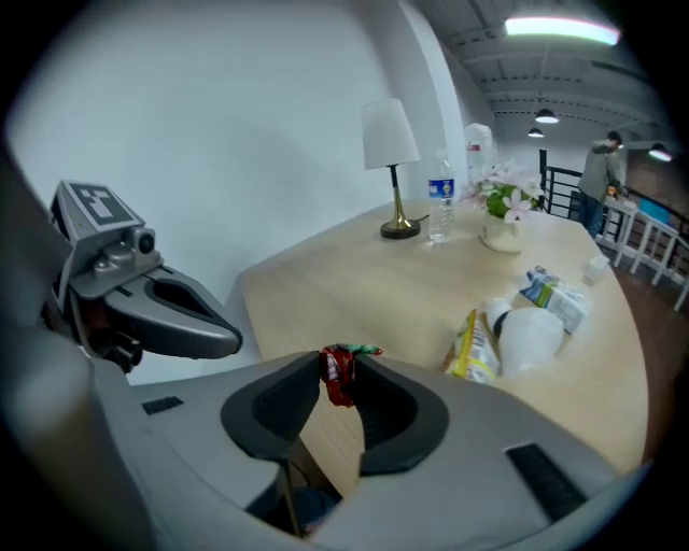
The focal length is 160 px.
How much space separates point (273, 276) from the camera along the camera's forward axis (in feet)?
1.59

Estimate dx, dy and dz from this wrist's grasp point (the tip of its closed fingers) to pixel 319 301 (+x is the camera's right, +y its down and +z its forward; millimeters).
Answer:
(-37, 4, 217)

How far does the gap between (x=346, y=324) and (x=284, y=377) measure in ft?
0.64

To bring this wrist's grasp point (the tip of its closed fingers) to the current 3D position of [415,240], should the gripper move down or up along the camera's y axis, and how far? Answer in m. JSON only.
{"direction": "up", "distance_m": 0.149}

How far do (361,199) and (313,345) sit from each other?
804 mm

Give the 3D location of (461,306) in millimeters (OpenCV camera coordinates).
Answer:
(188, 51, 216)

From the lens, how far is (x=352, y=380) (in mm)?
99

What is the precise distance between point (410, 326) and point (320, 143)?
799 millimetres

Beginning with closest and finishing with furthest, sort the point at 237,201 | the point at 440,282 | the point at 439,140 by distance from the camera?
the point at 440,282, the point at 237,201, the point at 439,140

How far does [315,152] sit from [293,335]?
2.419 ft

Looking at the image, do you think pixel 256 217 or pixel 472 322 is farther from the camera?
pixel 256 217

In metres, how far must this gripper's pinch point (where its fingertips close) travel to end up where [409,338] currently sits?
0.14

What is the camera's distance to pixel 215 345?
9.2 cm

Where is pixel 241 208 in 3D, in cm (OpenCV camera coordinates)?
(-37.3, -24.7, 52.9)

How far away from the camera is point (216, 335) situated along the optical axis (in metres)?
0.09

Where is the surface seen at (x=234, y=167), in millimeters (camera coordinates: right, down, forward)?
(-390, -389, 464)

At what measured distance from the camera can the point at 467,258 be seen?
0.996 feet

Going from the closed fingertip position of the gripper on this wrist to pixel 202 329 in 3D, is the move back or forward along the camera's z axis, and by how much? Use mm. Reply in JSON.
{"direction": "back", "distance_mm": 19}

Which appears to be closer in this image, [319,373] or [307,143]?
[319,373]

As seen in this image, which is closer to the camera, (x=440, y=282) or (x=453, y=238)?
(x=440, y=282)

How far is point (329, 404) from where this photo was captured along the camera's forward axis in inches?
6.21

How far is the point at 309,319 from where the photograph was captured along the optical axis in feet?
0.94

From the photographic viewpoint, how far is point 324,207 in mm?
725

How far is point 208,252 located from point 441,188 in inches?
29.80

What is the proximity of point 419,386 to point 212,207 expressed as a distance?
70.4cm

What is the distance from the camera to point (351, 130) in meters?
0.67

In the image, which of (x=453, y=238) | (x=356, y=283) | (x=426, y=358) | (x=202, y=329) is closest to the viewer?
(x=202, y=329)
